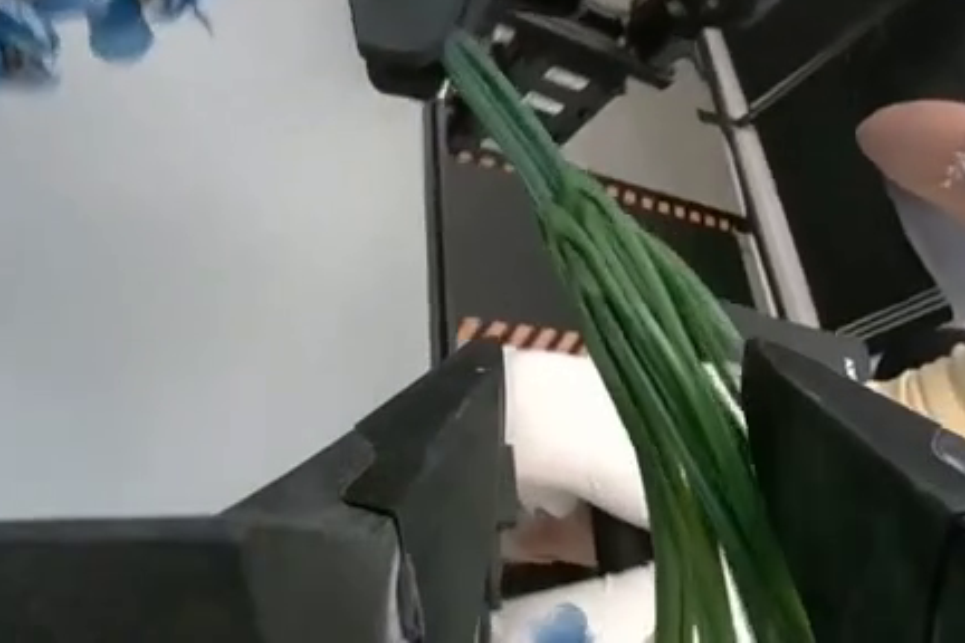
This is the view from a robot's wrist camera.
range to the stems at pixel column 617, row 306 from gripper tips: 1.3 cm
